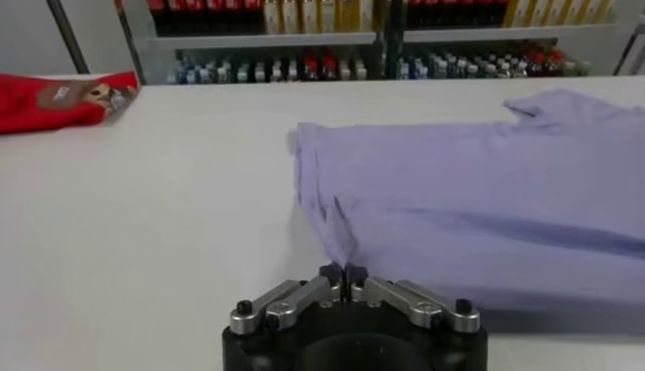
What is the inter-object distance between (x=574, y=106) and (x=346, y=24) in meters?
1.00

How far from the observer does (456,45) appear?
156.8cm

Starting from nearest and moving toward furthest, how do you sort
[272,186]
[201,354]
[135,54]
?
[201,354] → [272,186] → [135,54]

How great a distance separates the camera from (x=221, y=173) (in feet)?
1.30

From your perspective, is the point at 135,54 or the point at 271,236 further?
the point at 135,54

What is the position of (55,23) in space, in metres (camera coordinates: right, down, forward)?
(-1.408, -0.880, 1.739)

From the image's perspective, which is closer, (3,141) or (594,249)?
(594,249)

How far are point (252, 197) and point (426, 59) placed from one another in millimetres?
1403

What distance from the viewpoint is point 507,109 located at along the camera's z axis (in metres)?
0.53

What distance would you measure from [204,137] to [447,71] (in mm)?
1303

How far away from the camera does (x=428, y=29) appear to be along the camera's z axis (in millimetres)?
1298

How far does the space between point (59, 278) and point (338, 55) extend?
1468 millimetres

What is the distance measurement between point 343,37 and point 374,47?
150 mm

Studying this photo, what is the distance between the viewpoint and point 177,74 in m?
1.44

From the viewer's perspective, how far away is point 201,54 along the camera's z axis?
1527 mm

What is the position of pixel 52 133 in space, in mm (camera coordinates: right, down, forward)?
(-391, -83, 477)

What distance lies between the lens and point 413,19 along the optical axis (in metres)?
1.30

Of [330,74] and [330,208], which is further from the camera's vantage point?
[330,74]

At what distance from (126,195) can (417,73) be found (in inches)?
52.51

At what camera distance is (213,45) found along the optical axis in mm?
1284

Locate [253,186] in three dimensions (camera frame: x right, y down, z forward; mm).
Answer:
(-78, -5, 377)

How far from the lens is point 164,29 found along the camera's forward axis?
1275 mm

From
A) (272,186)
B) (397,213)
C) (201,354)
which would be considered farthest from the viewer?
(272,186)
